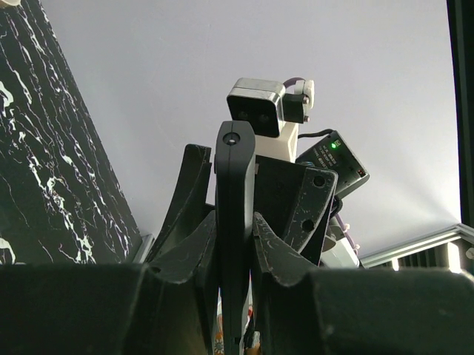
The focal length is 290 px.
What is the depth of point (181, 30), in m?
0.70
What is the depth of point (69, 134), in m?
0.54
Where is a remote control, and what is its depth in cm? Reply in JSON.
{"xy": [235, 192], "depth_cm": 9.5}
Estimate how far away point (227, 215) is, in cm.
9.8
